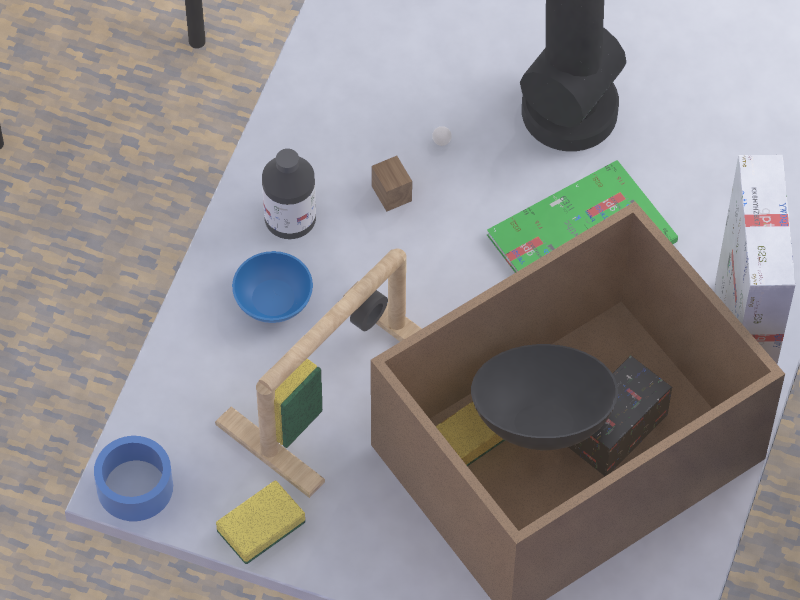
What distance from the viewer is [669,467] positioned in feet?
11.855

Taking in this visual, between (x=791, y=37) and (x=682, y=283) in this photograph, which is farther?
(x=791, y=37)

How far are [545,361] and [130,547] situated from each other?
97.8 centimetres

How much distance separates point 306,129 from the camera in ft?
13.307

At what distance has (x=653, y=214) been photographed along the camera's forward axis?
13.035 feet

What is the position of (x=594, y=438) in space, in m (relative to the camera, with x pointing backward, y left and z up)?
(-3.730, -0.242, -0.172)

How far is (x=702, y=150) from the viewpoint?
4.041 metres

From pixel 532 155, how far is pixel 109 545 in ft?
3.125

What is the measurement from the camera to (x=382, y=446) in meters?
3.768

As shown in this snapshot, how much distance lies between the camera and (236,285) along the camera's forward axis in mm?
3899

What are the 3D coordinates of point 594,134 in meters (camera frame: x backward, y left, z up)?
(-4.015, -0.260, 0.221)

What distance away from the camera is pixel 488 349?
3.776 metres

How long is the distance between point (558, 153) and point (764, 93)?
30.0 centimetres

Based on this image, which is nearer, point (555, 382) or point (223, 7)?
point (555, 382)

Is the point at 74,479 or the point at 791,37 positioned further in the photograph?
the point at 74,479

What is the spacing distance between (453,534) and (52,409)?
1106mm

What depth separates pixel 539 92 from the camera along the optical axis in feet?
13.026
